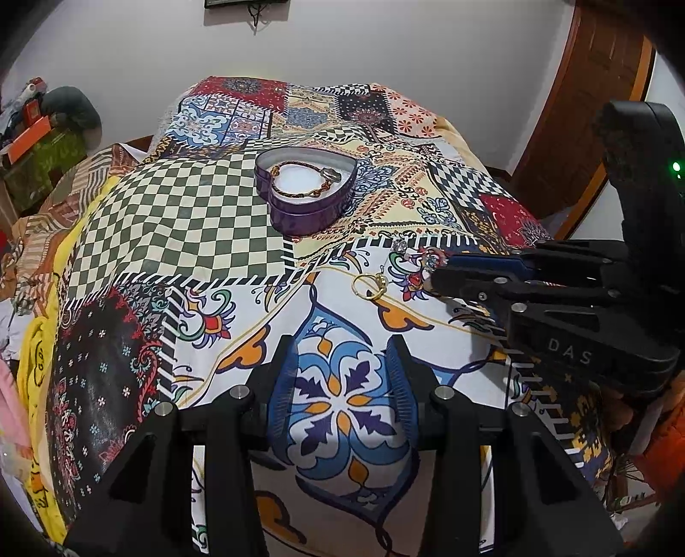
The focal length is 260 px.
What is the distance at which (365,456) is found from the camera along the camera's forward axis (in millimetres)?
86

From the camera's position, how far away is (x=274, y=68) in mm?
1003

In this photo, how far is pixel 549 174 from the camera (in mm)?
1382

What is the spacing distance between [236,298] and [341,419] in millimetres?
108

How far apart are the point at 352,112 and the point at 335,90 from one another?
0.109 meters

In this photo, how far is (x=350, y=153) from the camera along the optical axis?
1.095ft

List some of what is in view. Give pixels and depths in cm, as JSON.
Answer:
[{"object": "small silver charm", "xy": [400, 247], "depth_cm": 19.1}, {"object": "purple heart-shaped tin", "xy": [306, 202], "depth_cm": 21.8}]

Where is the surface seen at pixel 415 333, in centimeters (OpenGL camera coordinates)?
(4.0, -3.1, -13.9)

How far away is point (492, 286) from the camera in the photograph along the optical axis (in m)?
0.116

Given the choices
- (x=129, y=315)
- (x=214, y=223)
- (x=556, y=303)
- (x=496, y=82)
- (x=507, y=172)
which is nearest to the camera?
(x=556, y=303)

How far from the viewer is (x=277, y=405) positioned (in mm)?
79

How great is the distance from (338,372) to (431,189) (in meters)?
0.225

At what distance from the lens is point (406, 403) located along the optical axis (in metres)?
0.082

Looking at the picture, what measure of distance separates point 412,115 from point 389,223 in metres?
0.589

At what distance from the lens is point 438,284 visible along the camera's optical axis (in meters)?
0.155

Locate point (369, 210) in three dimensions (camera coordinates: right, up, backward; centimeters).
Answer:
(2.2, 5.6, -22.0)

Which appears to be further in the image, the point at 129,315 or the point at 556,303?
the point at 129,315

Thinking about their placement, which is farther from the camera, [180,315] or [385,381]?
[180,315]
